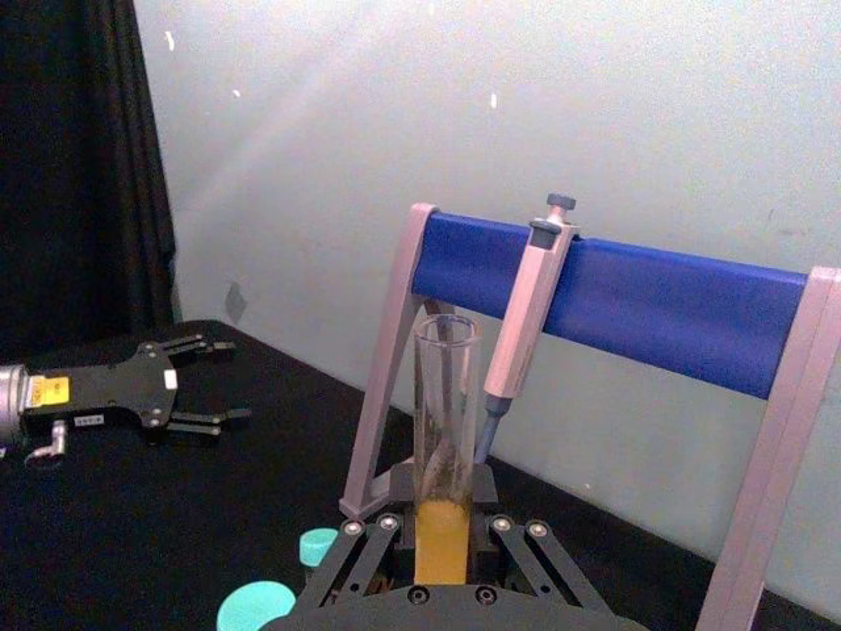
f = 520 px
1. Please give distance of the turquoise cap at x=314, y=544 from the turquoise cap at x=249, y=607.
Approx. 4 cm.
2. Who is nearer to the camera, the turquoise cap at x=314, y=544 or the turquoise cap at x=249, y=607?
The turquoise cap at x=249, y=607.
